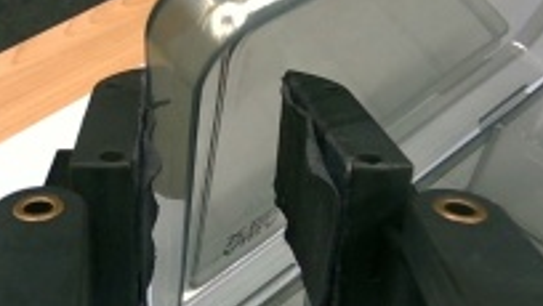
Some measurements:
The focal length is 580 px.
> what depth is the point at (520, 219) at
Approximately 25.1 centimetres.
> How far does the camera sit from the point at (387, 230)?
Approximately 8.0 centimetres.
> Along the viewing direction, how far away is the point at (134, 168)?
Approximately 7.6 centimetres.
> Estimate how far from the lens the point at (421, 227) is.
Approximately 7.2 centimetres.
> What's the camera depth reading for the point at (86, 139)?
Approximately 8.2 centimetres.
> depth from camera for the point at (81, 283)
Approximately 5.9 centimetres.
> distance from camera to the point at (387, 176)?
Approximately 7.9 centimetres.
